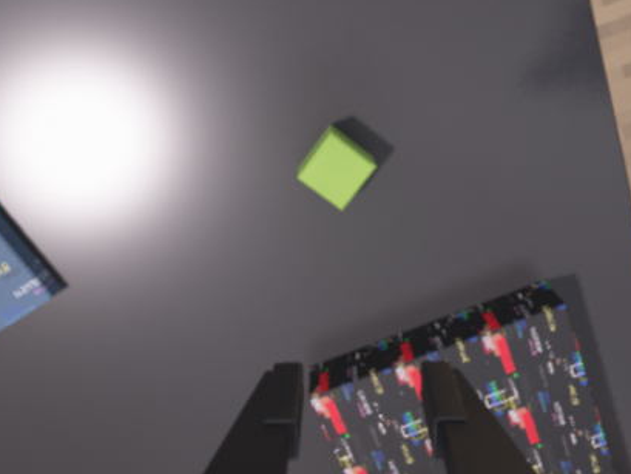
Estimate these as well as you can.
- How much is the distance from the spot at x=173, y=280 to the box located at x=525, y=397?
- Approx. 246 mm.
- Is the box located at x=525, y=397 more than 1000 mm from where the picture was taken? Yes or no?
- No.
- I want to know how far the spot at x=110, y=230 is from the camera.
- Approx. 437 mm.
